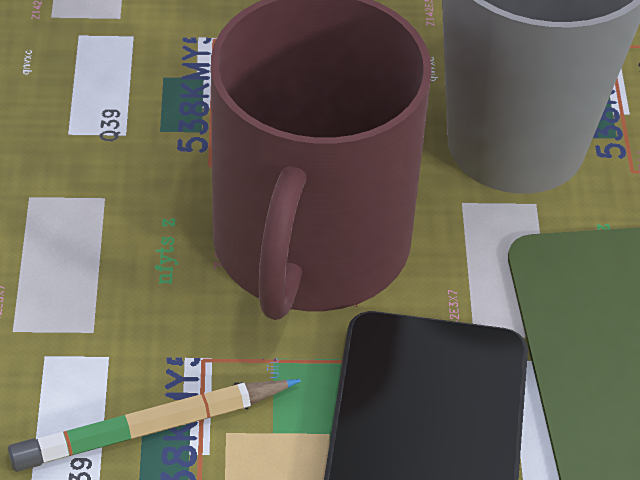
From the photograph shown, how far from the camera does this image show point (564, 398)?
693 mm

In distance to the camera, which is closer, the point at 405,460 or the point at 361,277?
the point at 405,460

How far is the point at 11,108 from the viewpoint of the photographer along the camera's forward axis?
78.8 centimetres

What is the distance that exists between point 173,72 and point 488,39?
0.574 ft

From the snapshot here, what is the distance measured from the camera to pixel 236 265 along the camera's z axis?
0.719m

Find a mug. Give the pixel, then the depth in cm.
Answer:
[313, 179], 65.9 cm

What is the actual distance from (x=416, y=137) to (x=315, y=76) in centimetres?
7.4

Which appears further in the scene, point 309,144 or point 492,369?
point 492,369

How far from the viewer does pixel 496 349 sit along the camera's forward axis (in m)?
0.700

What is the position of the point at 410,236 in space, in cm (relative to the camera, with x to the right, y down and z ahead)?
(3.7, -0.1, 73.0)

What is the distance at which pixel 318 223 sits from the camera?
678mm

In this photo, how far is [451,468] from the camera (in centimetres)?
66.3

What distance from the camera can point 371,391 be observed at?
685 mm

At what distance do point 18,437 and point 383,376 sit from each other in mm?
142

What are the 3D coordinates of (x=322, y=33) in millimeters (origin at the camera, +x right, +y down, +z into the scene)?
(1, -83, 713)

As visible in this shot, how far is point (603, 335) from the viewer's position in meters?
0.714

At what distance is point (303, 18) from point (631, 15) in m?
0.129

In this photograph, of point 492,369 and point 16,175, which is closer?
point 492,369
